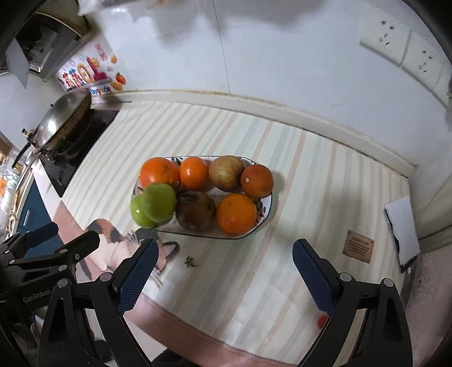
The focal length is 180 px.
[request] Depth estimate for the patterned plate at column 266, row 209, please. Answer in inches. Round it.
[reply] It's roughly 11 in from the lens.
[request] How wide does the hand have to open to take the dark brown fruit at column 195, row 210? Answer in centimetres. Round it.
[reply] About 6 cm.
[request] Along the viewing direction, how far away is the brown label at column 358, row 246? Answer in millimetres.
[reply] It's 248 mm away.
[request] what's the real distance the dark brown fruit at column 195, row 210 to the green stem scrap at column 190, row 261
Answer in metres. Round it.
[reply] 0.10 m
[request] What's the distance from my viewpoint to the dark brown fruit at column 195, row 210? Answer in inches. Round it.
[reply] Looks like 10 in.
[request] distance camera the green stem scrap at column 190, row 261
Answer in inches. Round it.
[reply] Estimated at 11 in.
